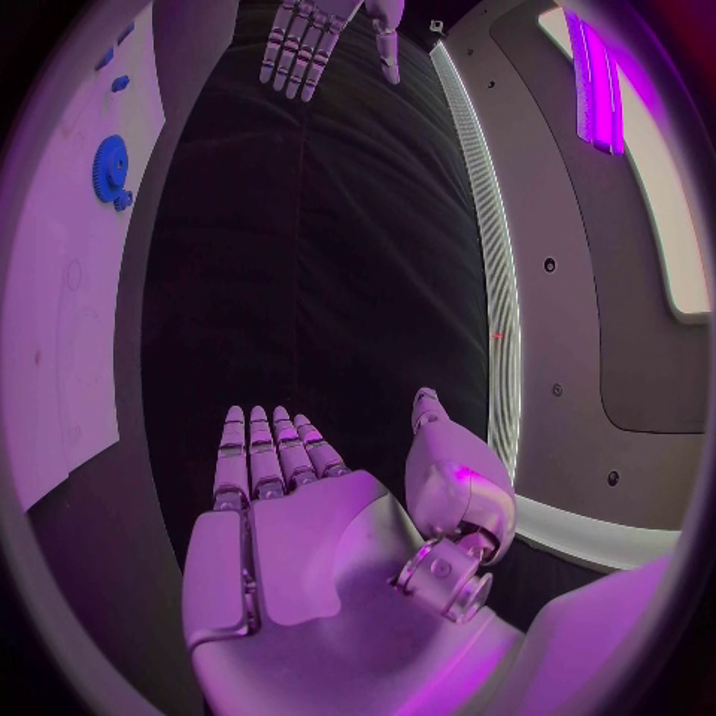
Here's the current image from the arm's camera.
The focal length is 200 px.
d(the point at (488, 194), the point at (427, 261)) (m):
0.979
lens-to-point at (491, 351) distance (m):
1.204
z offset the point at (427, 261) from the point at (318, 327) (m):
0.270
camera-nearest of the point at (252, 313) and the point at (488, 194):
point at (252, 313)
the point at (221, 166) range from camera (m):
0.482
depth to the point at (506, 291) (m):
1.125
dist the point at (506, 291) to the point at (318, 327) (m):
1.292
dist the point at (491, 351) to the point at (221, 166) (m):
1.656
